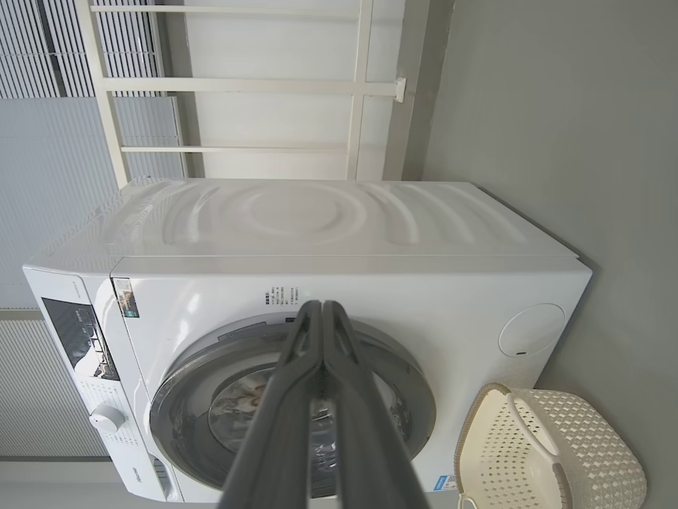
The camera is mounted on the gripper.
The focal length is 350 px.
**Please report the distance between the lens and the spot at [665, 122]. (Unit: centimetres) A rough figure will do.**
42cm

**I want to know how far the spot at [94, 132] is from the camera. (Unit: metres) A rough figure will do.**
1.10m

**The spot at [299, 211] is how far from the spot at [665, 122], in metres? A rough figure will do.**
0.49m

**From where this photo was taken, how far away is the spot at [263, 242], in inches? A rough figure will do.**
20in

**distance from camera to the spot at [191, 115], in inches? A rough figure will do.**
41in

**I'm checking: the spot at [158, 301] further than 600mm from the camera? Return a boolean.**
False

